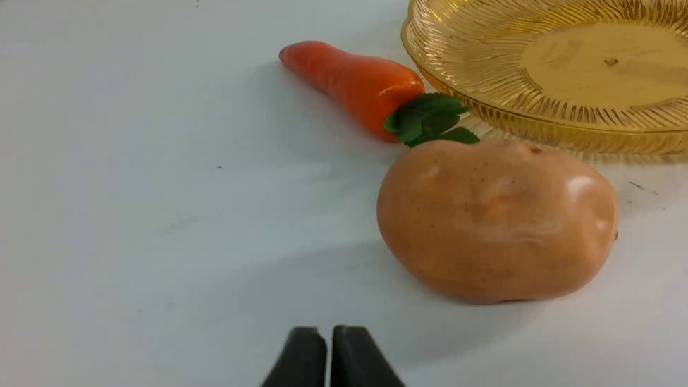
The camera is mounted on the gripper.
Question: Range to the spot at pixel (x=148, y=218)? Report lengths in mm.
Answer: 347

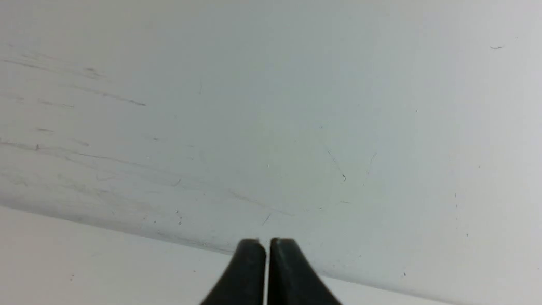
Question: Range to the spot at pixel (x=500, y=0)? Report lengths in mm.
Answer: 721

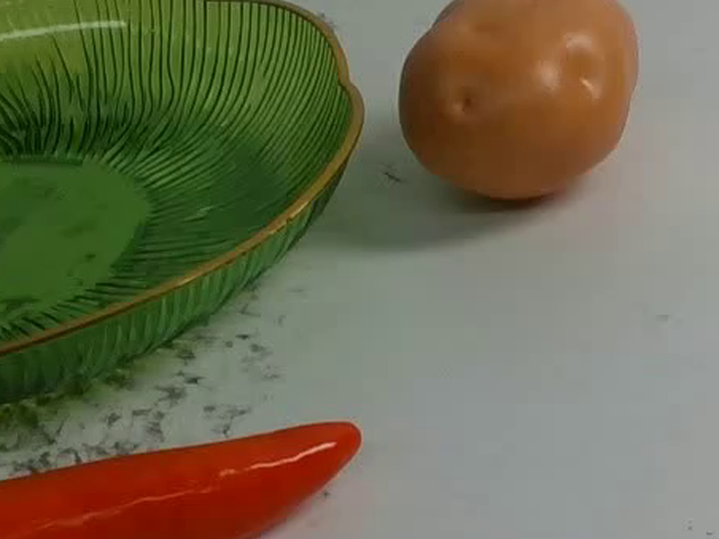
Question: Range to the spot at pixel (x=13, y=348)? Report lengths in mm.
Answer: 347

